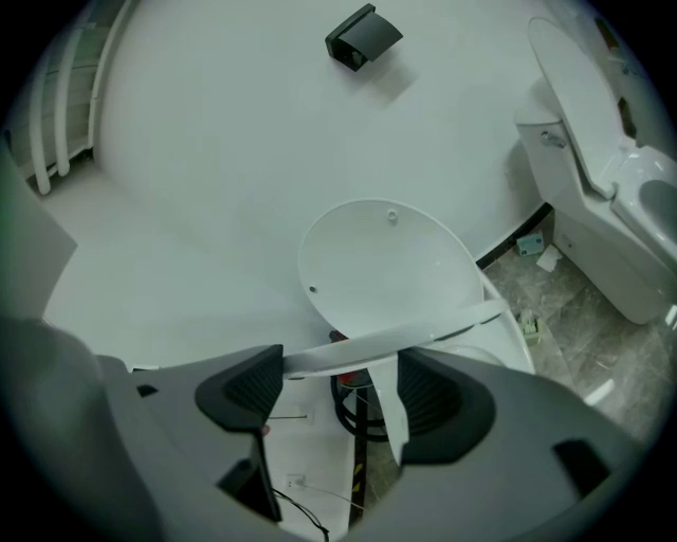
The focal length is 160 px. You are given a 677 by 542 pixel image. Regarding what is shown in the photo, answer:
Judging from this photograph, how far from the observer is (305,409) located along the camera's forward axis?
2.057 ft

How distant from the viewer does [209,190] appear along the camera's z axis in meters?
0.53

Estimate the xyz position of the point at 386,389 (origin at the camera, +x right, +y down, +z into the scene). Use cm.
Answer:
(14.3, 34.1, 38.1)

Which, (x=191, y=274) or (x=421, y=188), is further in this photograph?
(x=191, y=274)

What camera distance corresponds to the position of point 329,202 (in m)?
0.56

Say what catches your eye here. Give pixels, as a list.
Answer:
- small black box [363, 37]
- seat [422, 329]

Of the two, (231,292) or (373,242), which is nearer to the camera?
(373,242)

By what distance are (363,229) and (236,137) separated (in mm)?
576

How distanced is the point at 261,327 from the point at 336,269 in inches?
25.28

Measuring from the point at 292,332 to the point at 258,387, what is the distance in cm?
88.3

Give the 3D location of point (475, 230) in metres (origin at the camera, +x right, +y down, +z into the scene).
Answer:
(0.605, -0.173, 0.552)

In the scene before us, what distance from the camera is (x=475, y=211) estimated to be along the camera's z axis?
501 mm

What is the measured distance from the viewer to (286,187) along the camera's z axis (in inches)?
20.86

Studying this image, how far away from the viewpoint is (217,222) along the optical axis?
0.64 metres

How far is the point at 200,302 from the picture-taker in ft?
2.02

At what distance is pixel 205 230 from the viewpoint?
0.67 metres

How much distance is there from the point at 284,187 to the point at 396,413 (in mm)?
793
